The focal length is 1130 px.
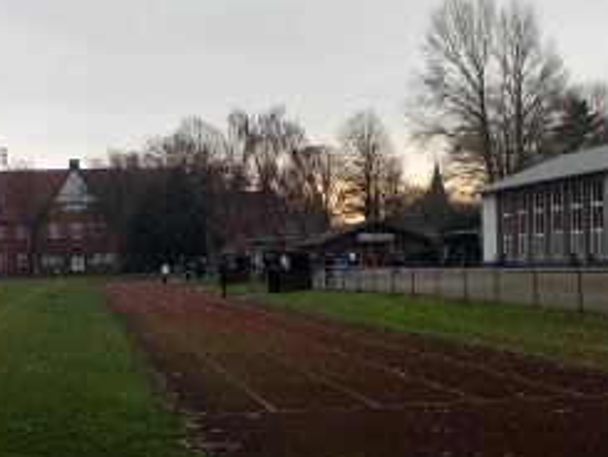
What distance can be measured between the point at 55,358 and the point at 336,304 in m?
22.0

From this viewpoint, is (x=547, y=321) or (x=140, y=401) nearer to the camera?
(x=140, y=401)

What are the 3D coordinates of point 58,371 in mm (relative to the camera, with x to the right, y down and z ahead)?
(-4310, 2507, 19486)

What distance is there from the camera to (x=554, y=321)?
27305mm

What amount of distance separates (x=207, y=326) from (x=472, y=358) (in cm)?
1335

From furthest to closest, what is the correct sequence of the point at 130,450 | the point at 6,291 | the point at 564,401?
the point at 6,291 → the point at 564,401 → the point at 130,450

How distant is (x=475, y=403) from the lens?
15.6 m

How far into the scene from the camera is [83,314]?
41.8 meters

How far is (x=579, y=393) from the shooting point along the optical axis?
642 inches

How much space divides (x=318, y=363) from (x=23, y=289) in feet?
175

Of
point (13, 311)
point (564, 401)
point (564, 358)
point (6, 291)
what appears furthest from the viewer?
point (6, 291)

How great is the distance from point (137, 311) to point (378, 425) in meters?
31.1

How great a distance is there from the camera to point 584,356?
20.9 meters

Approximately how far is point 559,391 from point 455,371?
337cm

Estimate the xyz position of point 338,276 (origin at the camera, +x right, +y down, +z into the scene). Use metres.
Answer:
(1.70, 2.47, 57.22)

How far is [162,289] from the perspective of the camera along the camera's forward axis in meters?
70.3

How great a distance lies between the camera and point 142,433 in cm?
1317

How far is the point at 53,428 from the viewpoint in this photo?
42.8ft

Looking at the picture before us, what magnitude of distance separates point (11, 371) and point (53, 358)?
267 cm

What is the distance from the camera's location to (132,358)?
2346 cm

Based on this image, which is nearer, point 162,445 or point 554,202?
point 162,445

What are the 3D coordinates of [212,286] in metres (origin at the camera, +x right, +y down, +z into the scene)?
(-5.71, 3.64, 69.93)

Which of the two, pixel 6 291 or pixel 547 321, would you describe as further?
pixel 6 291
